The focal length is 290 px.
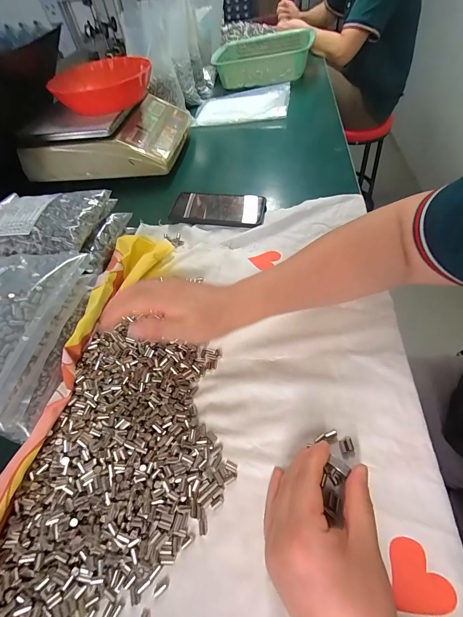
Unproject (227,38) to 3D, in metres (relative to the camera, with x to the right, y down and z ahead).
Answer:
(-0.017, -1.151, 1.215)

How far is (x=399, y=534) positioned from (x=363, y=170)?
1.768m

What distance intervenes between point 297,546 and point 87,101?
0.755 meters

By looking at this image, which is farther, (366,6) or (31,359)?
(366,6)

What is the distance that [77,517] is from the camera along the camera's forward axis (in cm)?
24.0

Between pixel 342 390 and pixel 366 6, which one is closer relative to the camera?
pixel 342 390

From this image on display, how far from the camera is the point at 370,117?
1.247 metres

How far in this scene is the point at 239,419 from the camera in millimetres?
291

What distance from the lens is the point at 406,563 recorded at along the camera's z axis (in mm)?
211

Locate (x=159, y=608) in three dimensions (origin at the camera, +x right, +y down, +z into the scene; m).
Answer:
(-0.054, 0.225, 0.214)

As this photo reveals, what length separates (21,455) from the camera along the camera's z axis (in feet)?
0.834

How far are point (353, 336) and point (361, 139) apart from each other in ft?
4.272

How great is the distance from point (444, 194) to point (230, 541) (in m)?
0.350

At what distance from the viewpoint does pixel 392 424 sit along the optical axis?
26.8cm

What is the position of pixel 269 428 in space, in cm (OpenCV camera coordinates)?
(3.8, 11.9, 28.3)

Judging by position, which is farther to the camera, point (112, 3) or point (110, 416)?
point (112, 3)

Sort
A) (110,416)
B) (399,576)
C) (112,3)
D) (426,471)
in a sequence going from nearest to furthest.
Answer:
(399,576) → (426,471) → (110,416) → (112,3)

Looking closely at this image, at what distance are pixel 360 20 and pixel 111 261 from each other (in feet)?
3.571

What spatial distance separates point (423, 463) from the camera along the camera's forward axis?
0.810ft

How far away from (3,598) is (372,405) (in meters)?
0.342

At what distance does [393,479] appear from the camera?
0.797 feet

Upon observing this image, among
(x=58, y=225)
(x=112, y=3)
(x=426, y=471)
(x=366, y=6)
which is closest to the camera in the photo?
(x=426, y=471)

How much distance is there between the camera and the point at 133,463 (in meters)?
0.259
